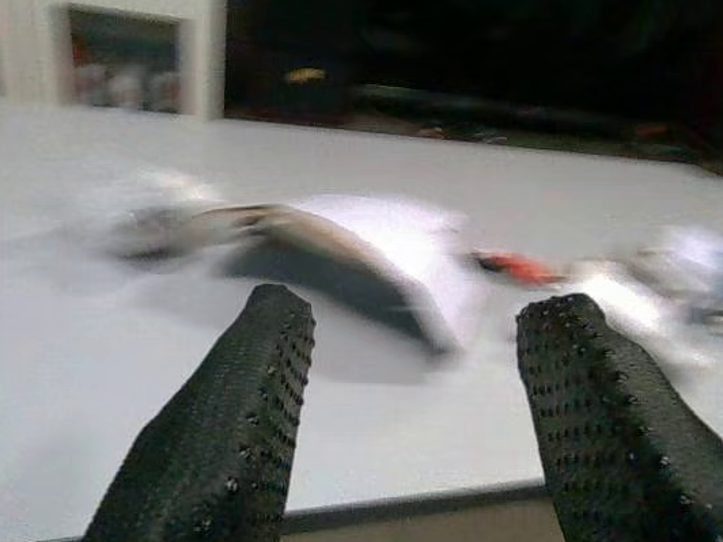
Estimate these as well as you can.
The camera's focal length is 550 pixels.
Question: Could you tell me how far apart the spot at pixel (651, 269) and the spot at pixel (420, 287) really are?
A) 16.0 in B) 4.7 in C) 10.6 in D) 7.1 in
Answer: D) 7.1 in

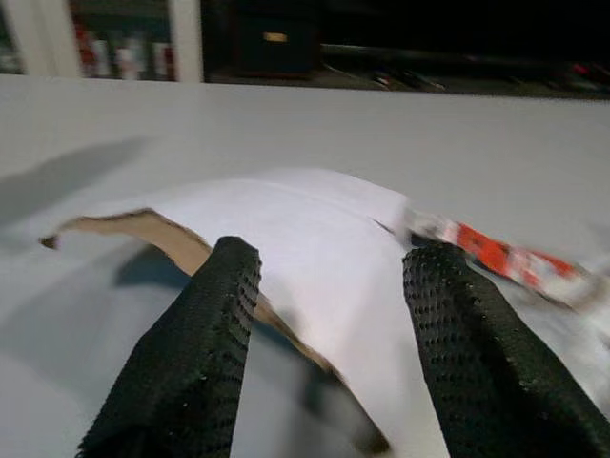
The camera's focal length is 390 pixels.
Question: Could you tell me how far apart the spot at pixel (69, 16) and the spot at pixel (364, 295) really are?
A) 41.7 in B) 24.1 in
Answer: A) 41.7 in

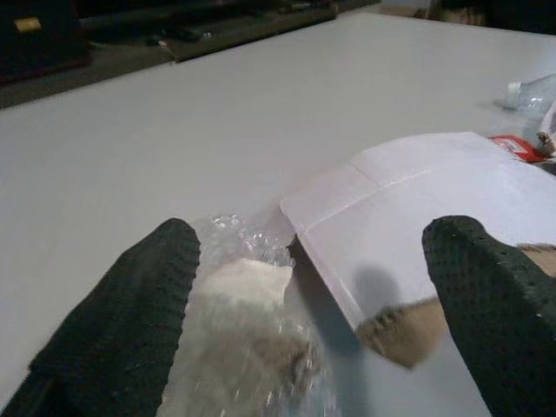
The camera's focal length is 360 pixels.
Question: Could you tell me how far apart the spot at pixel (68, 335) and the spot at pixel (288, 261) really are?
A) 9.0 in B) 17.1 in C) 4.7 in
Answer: C) 4.7 in

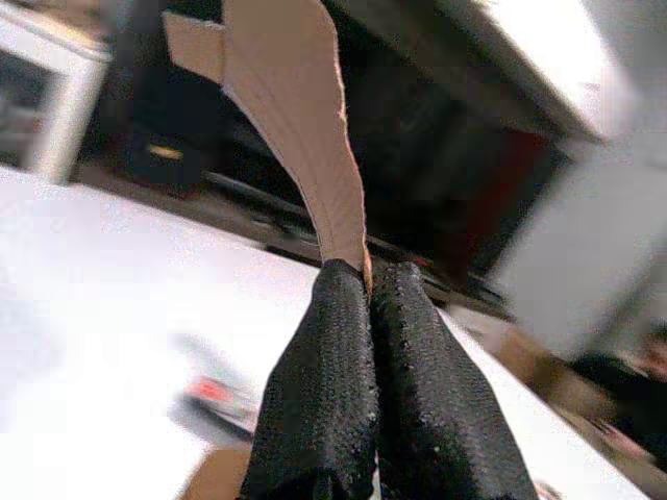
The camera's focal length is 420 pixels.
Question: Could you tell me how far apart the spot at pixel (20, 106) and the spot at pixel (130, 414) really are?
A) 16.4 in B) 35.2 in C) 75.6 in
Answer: B) 35.2 in

